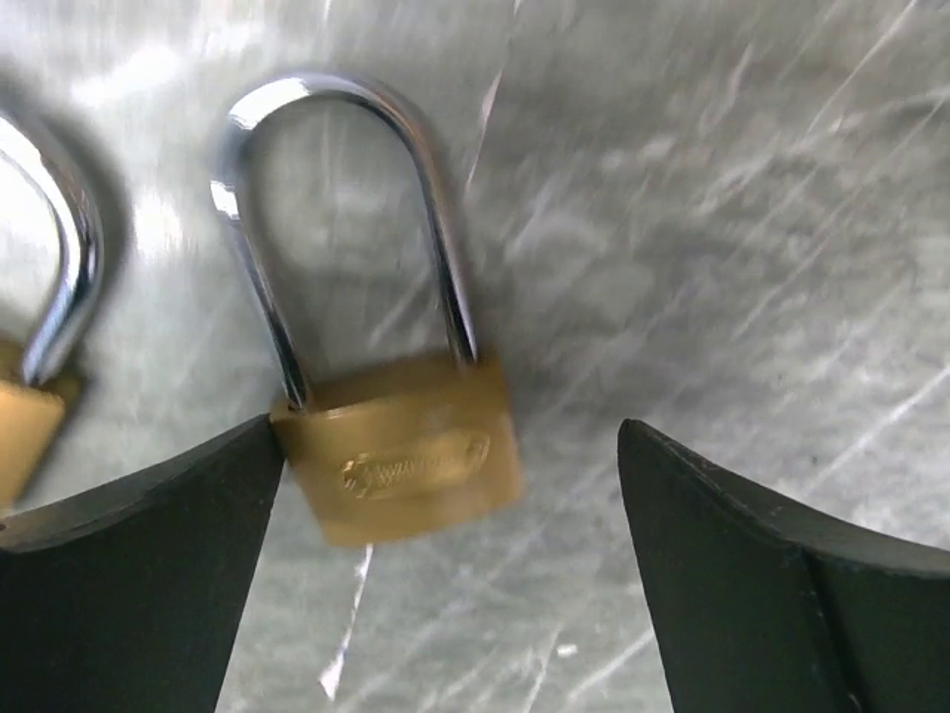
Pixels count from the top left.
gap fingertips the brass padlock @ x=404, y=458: 1.5 cm
